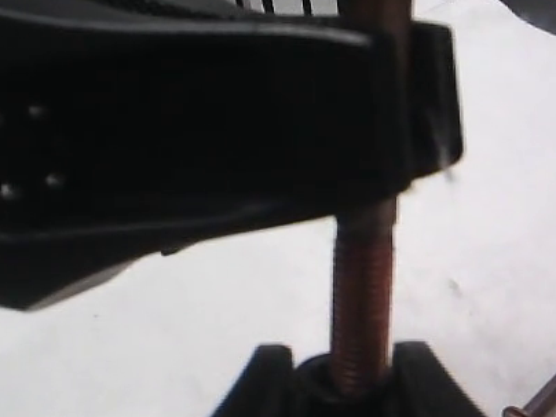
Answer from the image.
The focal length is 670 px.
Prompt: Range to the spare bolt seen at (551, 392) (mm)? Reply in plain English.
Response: The camera sees the spare bolt seen at (551, 392) at a depth of 325 mm.

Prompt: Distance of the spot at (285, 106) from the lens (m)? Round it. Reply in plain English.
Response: From where the picture was taken, the spot at (285, 106) is about 0.09 m away.

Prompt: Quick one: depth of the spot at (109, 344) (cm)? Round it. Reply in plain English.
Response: The spot at (109, 344) is at a depth of 43 cm.

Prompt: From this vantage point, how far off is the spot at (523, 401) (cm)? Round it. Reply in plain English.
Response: The range from the camera to the spot at (523, 401) is 33 cm.

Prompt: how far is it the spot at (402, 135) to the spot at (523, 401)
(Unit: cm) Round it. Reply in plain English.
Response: The spot at (402, 135) and the spot at (523, 401) sit about 29 cm from each other.

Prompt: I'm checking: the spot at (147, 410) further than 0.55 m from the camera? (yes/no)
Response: no

